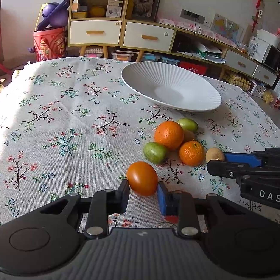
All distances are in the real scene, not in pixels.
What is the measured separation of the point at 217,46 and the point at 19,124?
1588 mm

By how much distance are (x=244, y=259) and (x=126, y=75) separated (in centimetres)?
31.6

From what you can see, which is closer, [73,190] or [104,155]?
[73,190]

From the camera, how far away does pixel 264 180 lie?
92 mm

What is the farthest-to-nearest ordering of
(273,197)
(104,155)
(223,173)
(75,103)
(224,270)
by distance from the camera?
(75,103)
(104,155)
(223,173)
(273,197)
(224,270)

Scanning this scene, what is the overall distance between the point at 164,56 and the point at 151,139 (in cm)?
120.0

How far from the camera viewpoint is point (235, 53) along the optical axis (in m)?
1.143

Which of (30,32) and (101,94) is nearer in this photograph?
(101,94)

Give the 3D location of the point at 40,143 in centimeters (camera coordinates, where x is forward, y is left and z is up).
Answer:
(19.2, 13.8, -0.3)

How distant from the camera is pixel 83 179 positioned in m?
0.172

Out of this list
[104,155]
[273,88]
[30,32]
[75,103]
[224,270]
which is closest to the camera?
[224,270]

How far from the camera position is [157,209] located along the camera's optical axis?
0.532 ft

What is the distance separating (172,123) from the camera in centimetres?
21.5

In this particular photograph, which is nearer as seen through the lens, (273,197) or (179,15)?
(273,197)

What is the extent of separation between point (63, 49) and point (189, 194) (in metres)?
1.331

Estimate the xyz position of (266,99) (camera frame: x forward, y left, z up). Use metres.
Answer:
(1.471, -1.538, 0.524)

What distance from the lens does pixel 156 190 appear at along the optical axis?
5.55 inches

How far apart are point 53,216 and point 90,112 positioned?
0.686ft

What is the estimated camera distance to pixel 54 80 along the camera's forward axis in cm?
30.6

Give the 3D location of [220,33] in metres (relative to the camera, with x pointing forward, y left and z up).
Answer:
(1.227, -0.823, 1.111)

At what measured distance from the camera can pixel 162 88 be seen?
13.52 inches

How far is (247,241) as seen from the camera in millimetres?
43

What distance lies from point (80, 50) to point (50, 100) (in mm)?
1016
